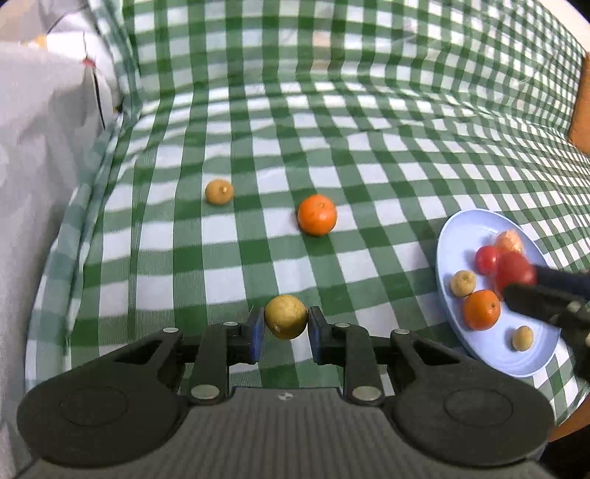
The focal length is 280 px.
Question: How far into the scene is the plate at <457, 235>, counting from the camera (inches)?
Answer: Looks like 10.2 in.

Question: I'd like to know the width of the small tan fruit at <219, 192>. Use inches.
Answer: Approximately 1.1 in.

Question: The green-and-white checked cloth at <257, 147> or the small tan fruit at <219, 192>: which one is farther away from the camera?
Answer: My answer is the green-and-white checked cloth.

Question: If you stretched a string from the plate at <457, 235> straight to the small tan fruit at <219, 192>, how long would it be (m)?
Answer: Roughly 0.254 m in a straight line.

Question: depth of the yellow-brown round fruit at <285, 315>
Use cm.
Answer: 14.3 cm, roughly.

